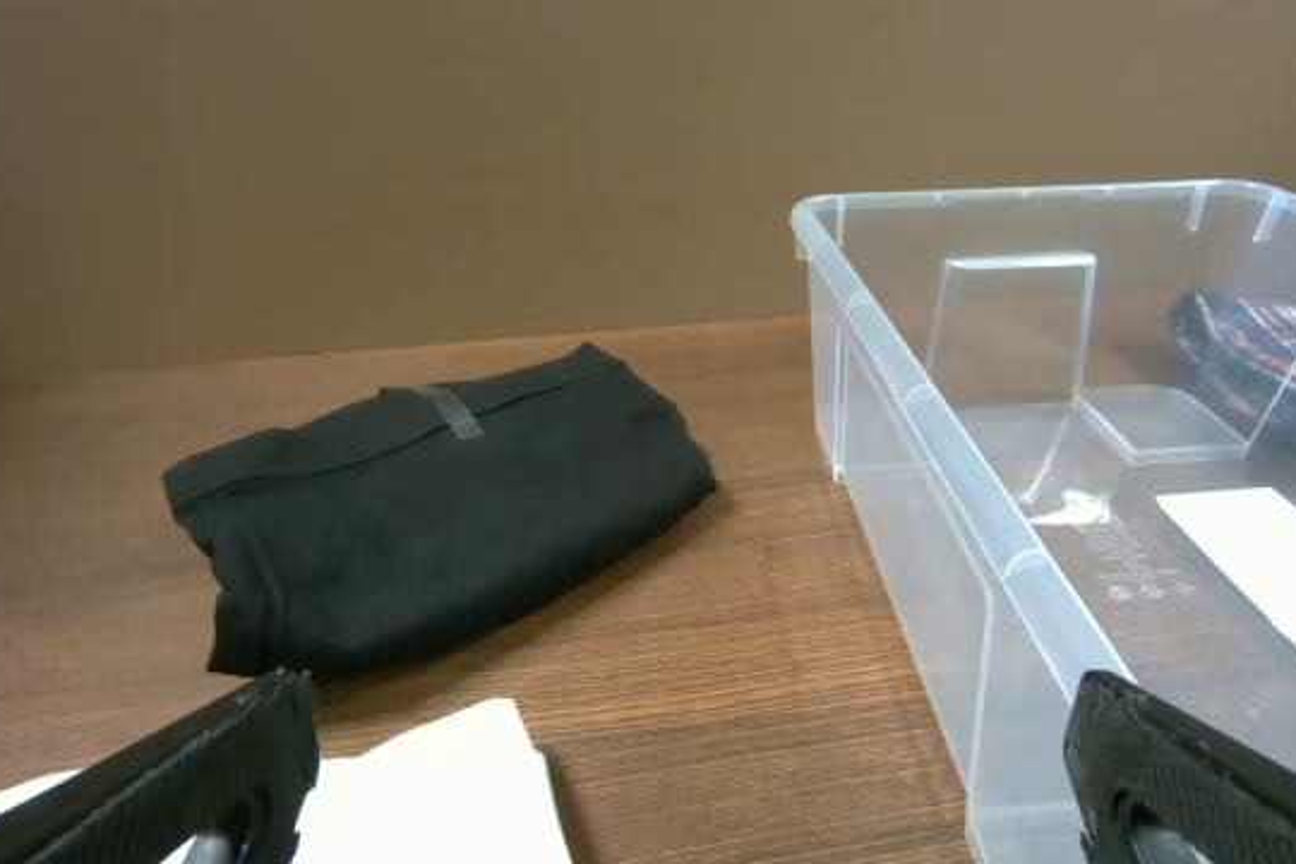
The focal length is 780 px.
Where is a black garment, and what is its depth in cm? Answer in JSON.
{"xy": [390, 529], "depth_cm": 34.3}
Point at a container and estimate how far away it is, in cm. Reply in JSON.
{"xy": [1057, 385], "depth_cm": 49.2}
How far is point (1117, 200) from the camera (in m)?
0.435
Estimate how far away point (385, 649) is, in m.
0.301
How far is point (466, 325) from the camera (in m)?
0.606
